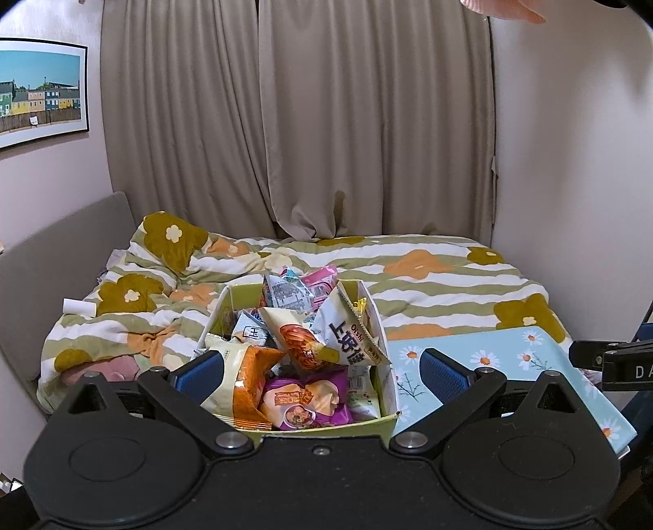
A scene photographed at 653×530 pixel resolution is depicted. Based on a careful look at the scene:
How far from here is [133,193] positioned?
1437 millimetres

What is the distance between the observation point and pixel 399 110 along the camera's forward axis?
1.322 metres

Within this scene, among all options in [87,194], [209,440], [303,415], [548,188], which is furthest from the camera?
[87,194]

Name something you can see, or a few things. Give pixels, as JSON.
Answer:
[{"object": "green cardboard box", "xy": [377, 326]}]

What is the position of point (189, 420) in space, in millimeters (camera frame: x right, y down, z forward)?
(-34, 35, 67)

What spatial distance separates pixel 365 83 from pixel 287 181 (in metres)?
0.638

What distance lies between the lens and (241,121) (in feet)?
4.281

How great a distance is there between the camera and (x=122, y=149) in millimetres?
1315

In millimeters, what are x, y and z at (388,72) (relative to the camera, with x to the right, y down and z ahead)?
(337, -1058, 1239)

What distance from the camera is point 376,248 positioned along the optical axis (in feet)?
4.372

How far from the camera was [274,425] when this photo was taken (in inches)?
12.12

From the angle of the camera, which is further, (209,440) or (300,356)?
(300,356)

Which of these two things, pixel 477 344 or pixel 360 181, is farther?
pixel 360 181

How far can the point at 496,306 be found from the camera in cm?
93.2

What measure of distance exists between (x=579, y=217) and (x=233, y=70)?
1.645 m

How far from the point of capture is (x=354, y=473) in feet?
0.168

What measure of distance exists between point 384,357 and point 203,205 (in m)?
1.502

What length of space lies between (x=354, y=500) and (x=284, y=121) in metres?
1.500
